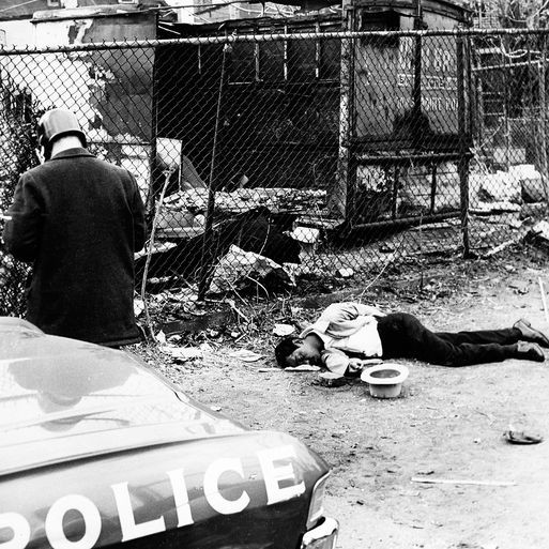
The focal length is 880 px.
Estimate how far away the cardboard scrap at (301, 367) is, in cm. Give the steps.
Endpoints: (283, 367), (320, 367)
True size ≈ 27.9 cm
Apparent size = 320 − 283 = 37 px
Depth = focal length × true size ÷ apparent size = 880 × 27.9 ÷ 37 = 663.6 cm
